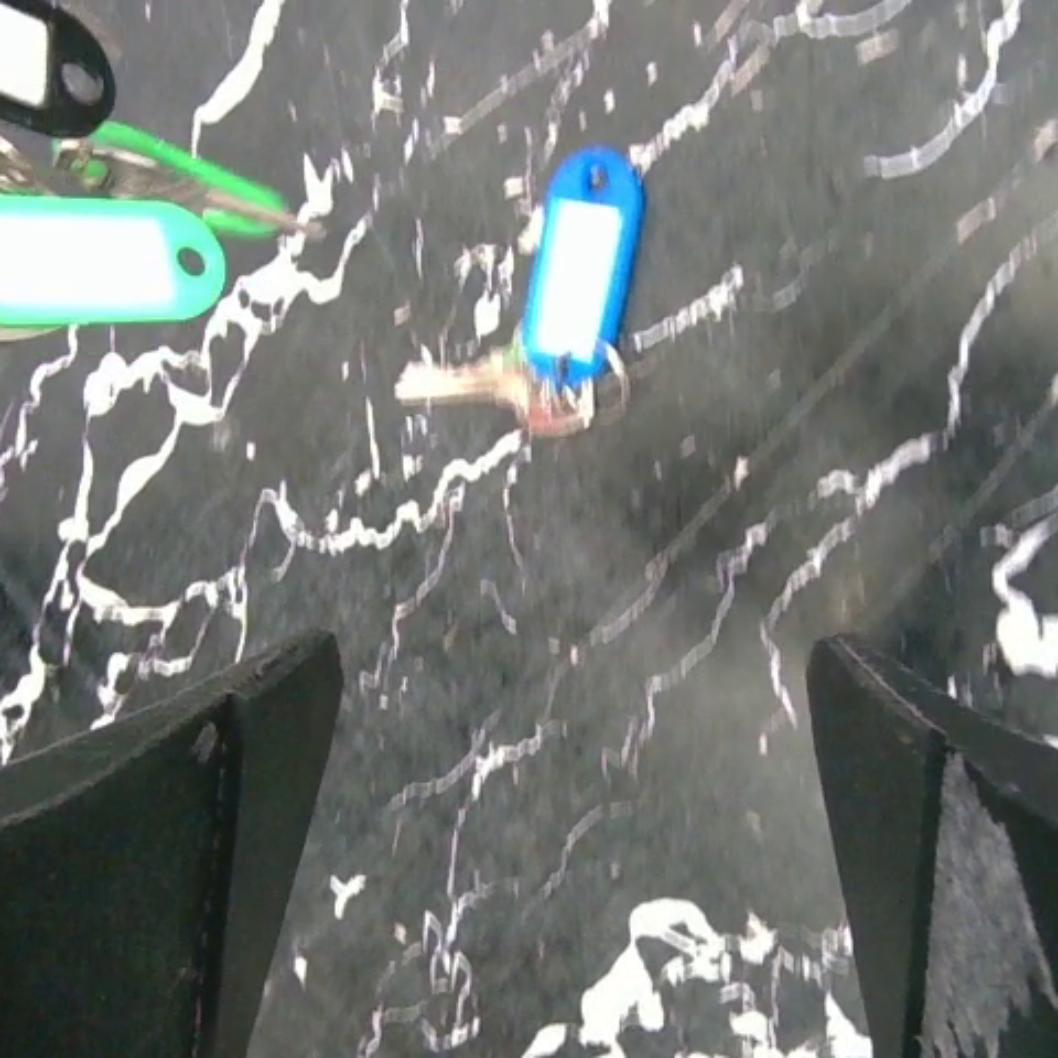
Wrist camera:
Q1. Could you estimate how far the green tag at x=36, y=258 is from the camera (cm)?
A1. Depth: 14.7 cm.

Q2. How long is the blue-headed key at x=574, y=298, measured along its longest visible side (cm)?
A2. Somewhere around 5.0 cm.

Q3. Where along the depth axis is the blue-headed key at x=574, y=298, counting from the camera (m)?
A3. Somewhere near 0.203 m.

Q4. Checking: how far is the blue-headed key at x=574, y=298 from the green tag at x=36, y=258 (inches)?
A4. About 3.9 in apart.

